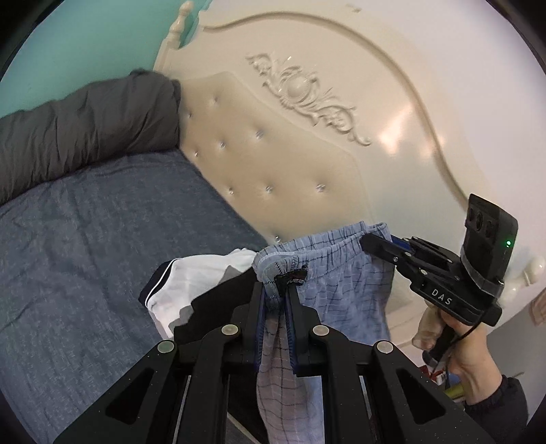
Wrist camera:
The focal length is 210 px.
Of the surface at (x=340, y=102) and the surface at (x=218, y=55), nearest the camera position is the surface at (x=340, y=102).
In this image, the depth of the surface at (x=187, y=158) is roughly 25 in.
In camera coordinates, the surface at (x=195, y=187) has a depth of 23 in.
